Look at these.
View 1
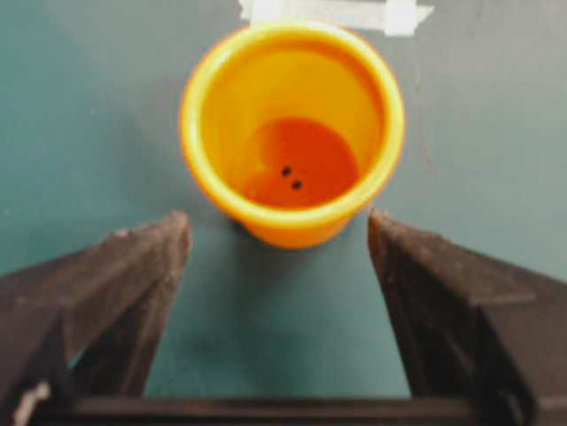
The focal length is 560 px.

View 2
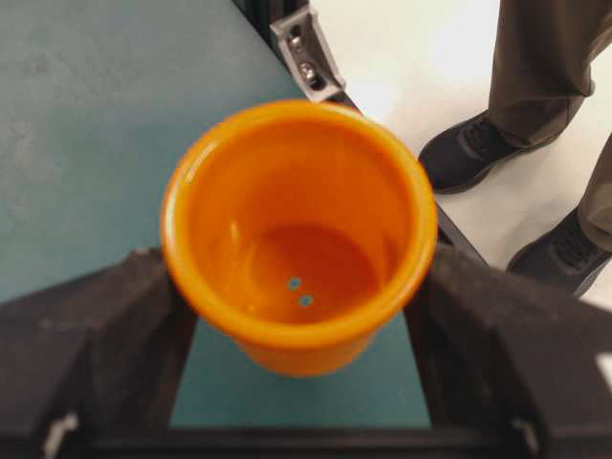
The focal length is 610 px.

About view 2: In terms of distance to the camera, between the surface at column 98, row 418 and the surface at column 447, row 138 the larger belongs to the surface at column 447, row 138.
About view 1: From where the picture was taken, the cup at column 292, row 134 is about 0.18m away.
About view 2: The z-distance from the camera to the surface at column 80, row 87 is 0.25m.
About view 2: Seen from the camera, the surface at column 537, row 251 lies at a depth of 1.12m.
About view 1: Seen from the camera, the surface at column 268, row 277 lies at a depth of 0.19m.
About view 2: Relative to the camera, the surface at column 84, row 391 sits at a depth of 0.10m.
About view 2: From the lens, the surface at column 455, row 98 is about 1.24m away.
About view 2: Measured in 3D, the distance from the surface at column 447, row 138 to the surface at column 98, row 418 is 1.17m.
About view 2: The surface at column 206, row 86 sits 0.25m from the camera.
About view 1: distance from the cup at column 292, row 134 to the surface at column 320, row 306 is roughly 0.06m
